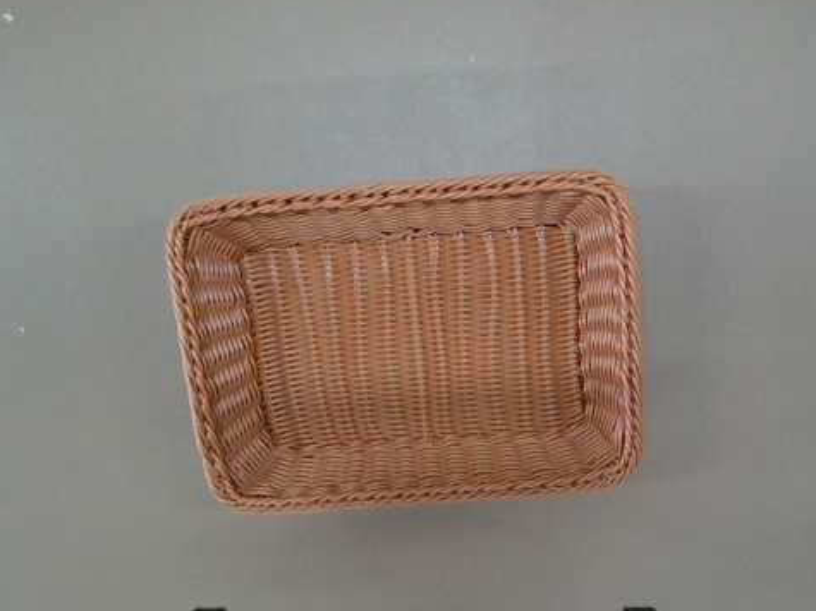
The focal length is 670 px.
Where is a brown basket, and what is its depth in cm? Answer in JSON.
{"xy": [397, 342], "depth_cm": 54.8}
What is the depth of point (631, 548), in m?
0.586
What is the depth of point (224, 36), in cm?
50.9
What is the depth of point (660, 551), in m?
0.587
